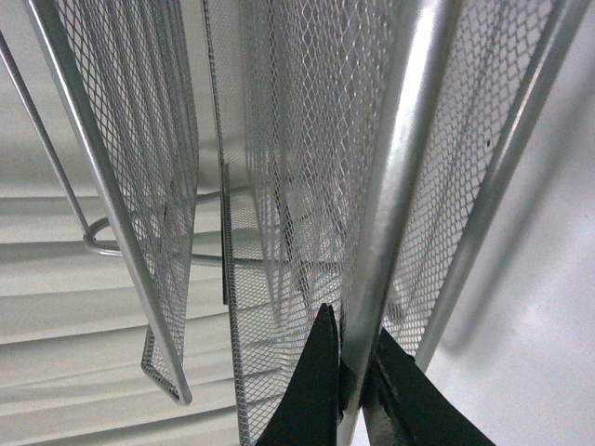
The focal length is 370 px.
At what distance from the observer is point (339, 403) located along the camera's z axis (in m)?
0.084

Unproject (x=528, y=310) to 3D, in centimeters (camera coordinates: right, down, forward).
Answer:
(8.5, 3.1, 13.5)

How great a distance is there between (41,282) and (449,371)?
1.654 ft

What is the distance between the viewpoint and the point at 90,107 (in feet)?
0.336

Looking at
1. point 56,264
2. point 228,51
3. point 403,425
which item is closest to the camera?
point 403,425

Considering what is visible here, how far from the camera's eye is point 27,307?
0.495 metres

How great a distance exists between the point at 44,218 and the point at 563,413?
0.505m

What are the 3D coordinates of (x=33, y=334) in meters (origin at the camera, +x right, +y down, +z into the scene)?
(-0.382, 0.154, 0.528)

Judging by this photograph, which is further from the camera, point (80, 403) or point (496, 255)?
point (80, 403)

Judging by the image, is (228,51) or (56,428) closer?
(228,51)

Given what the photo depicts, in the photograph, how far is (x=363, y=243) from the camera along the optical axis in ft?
0.227

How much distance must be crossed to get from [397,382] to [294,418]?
2.1 cm

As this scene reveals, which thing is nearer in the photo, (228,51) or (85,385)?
(228,51)

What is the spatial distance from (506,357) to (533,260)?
4.5 centimetres

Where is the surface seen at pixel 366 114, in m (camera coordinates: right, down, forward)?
(0.015, -0.025, 0.083)

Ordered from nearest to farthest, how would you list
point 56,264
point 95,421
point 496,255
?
point 496,255 < point 56,264 < point 95,421

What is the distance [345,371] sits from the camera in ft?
0.265

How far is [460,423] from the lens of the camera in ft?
0.203

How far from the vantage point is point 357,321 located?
75mm

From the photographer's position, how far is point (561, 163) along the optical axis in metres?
0.115

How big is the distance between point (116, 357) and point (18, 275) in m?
0.203

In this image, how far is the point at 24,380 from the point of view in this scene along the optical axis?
0.576 meters

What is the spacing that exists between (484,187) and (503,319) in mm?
68
